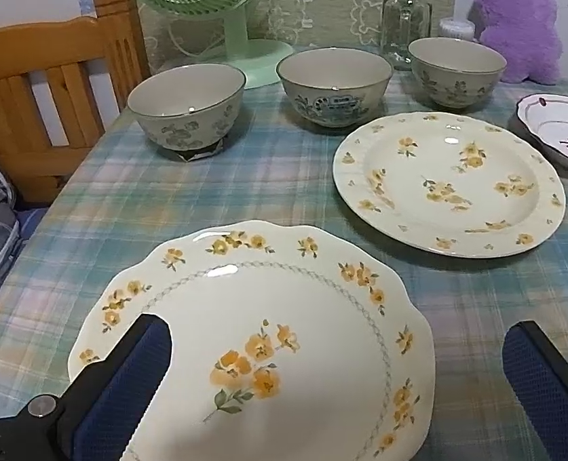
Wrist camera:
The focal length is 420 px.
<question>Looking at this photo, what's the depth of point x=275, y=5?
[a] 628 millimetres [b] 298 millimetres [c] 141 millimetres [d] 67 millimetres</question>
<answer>[a]</answer>
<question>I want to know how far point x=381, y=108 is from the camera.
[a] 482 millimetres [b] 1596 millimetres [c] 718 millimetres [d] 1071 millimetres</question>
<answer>[a]</answer>
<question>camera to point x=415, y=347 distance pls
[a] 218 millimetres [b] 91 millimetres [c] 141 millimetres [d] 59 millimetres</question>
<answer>[a]</answer>
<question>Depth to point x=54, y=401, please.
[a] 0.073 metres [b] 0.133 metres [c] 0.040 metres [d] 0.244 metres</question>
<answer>[a]</answer>
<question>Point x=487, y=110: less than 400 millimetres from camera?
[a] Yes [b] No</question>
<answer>[b]</answer>
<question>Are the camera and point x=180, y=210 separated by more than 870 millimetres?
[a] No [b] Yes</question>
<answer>[a]</answer>
